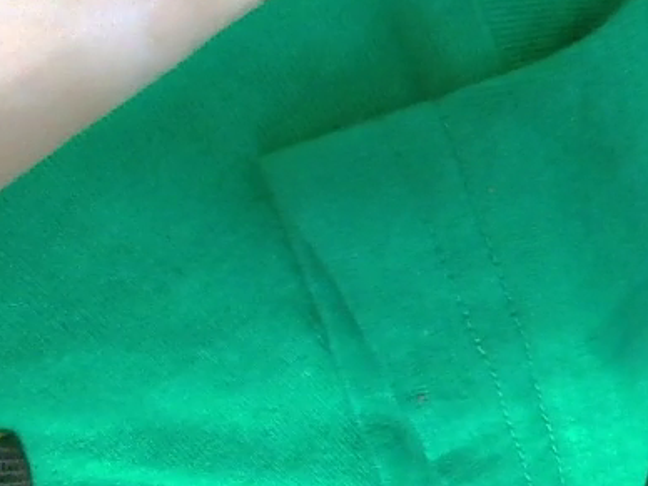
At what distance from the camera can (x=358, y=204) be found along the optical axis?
0.090 meters

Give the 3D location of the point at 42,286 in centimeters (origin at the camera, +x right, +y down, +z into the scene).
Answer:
(-3.5, 0.5, 8.3)

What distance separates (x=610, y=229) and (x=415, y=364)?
1.47 inches

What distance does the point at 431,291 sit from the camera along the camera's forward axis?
0.096 m

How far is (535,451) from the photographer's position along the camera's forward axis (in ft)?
0.363

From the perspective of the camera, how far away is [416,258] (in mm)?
94

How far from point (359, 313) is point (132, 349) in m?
0.032

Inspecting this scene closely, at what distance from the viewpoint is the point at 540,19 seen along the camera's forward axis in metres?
0.092

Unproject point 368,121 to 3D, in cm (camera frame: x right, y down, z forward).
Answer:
(0.6, -1.7, 8.9)

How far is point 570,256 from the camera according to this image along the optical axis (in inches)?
3.96

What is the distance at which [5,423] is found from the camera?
0.088 m

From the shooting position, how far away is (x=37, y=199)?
3.22 inches

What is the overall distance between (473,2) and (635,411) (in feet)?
0.246

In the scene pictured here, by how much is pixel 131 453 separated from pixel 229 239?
35 millimetres

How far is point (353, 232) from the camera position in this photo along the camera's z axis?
0.091 metres

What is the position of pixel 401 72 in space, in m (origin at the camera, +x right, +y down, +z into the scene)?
(0.011, -0.023, 0.089)

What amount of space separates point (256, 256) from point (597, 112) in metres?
0.054

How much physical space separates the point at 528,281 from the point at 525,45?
0.035m
